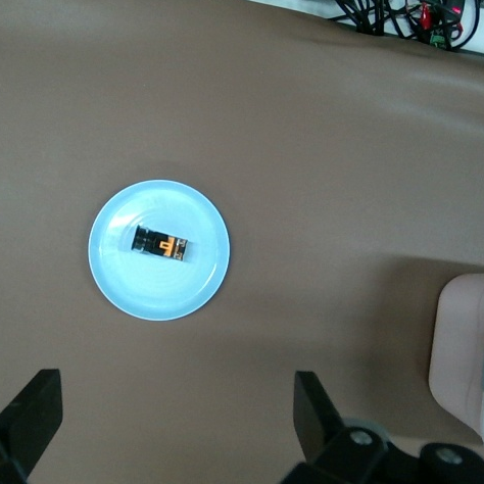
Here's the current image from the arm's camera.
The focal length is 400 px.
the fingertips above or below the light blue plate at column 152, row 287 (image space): below
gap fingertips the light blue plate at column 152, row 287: 376 mm
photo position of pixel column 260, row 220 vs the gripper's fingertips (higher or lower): higher
